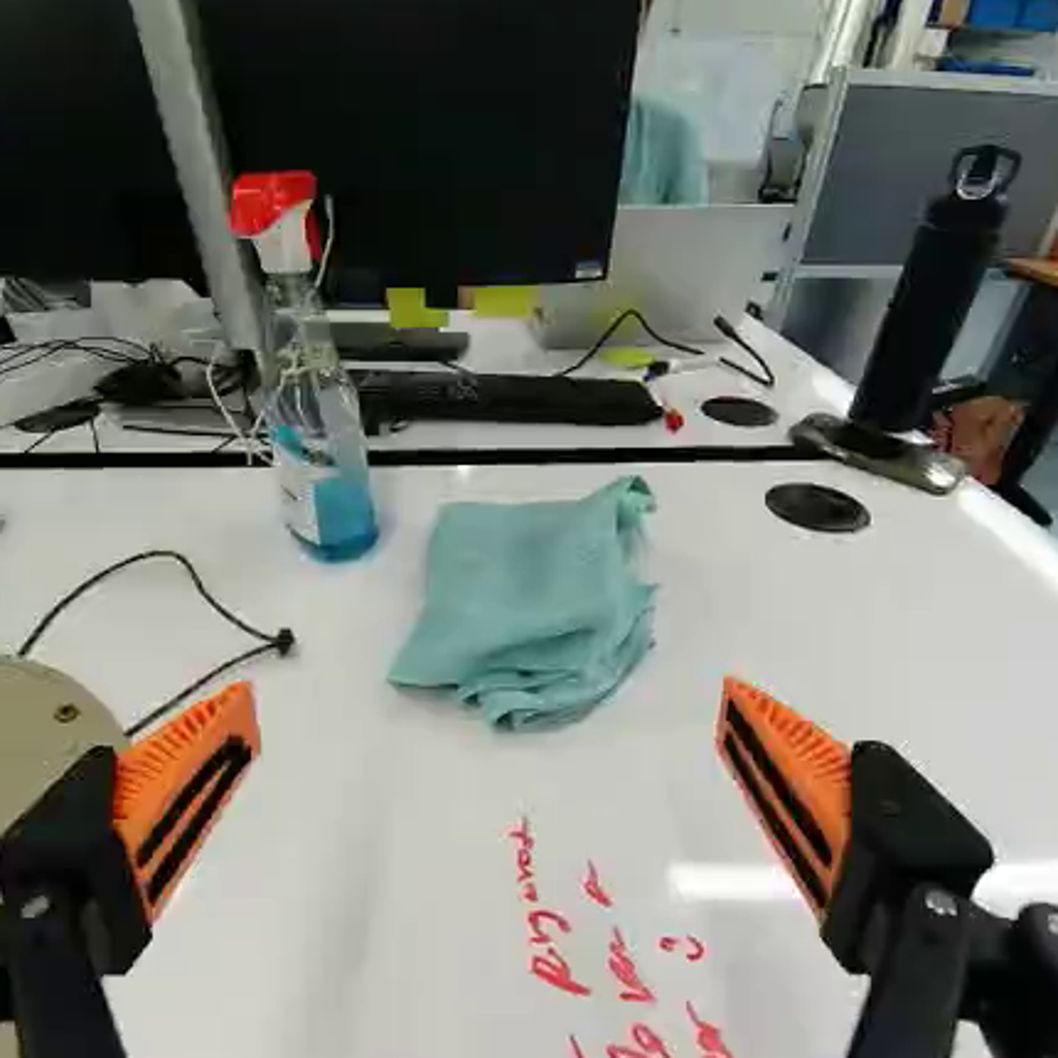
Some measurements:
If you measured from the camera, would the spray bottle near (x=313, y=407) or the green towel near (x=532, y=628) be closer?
the green towel
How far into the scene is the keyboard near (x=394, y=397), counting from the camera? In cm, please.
68.5 cm
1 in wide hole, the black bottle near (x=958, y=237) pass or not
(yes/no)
no
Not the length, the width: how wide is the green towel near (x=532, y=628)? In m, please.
0.153 m
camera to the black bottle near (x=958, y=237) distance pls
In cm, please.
56.3 cm
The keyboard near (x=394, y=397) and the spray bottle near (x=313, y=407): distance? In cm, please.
27.7 cm
